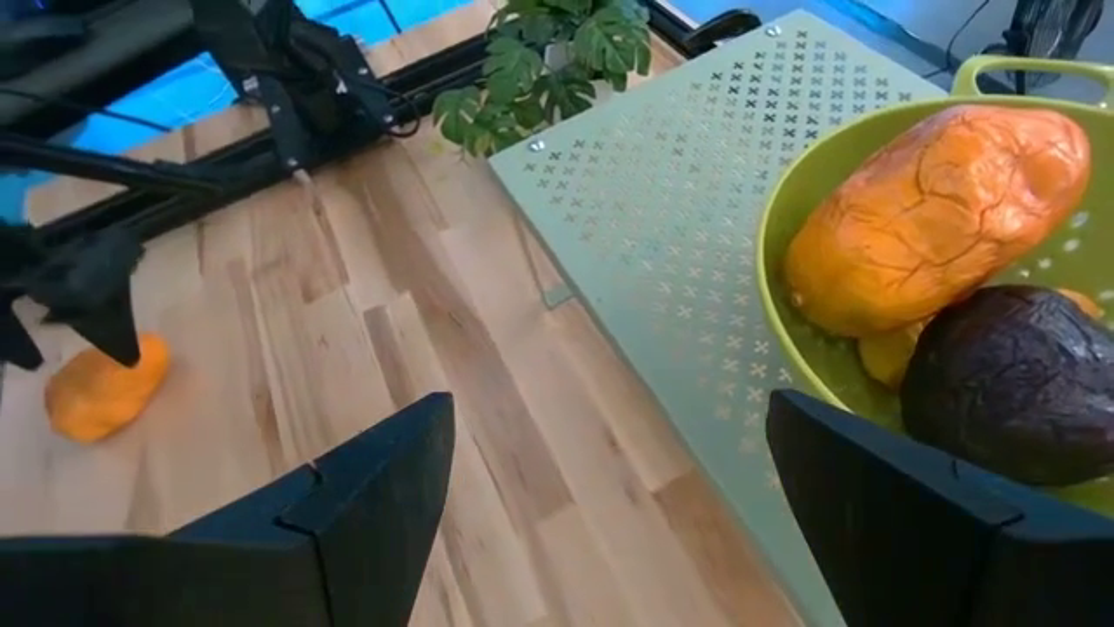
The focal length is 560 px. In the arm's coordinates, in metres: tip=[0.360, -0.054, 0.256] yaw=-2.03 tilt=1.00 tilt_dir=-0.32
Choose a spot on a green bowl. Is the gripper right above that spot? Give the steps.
Green bowl: pixel (1069, 263)
Where the gripper would land: (686, 613)
Offset right in the image ≈ 0.157 m
Offset up in the image ≈ 0.088 m
Image right, in the arm's axes = (cos(yaw), sin(yaw)) = (cos(-2.03), sin(-2.03)) = (-0.443, -0.896)
Image up, in the arm's axes = (-sin(yaw), cos(yaw)) = (0.896, -0.443)
Move = offset right × image right + offset up × image up = 0.157 × (-0.443, -0.896) + 0.088 × (0.896, -0.443) = (0.009, -0.180) m
New position = tip + move = (0.360, -0.054) + (0.009, -0.180) = (0.369, -0.234) m
Distance to move = √(0.009² + (-0.180)²) = 0.180 m
Lined up (within 0.02 m)? 0.180 ≥ 0.02, so no
